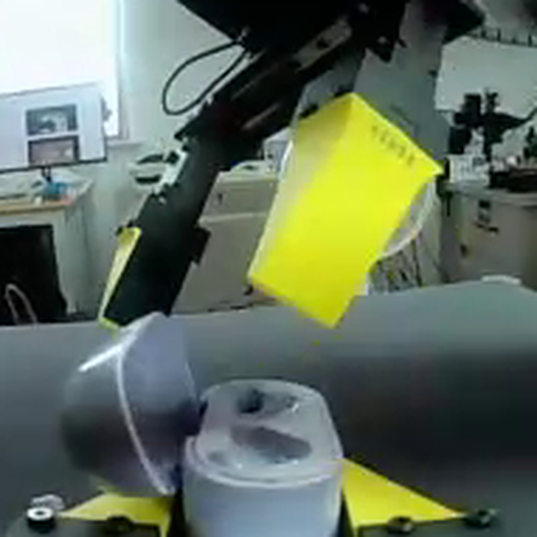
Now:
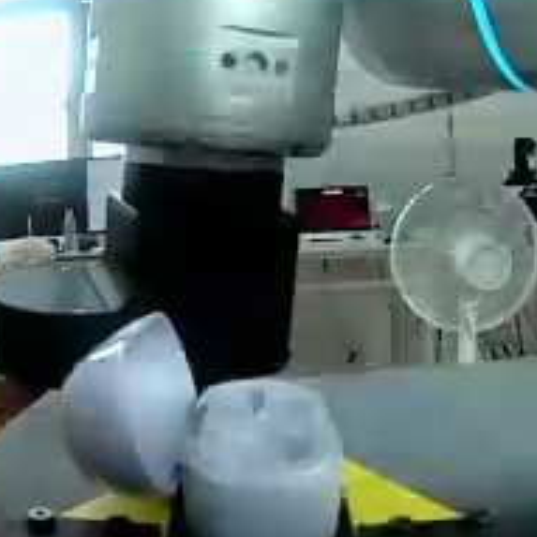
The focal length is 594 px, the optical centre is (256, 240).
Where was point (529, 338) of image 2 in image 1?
[427, 266]
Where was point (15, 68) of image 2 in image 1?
out of view
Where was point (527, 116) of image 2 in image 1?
hidden
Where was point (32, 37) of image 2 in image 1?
out of view
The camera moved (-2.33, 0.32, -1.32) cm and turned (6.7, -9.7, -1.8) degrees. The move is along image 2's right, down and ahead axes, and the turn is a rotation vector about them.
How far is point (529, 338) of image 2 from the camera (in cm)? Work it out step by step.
Same point in image 1: (427, 266)
Lens distortion: too large to triangulate
Estimated depth: about 188.6 cm
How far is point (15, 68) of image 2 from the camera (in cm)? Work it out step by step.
Same point in image 1: out of view, so can't triangulate
Estimated depth: about 285.6 cm
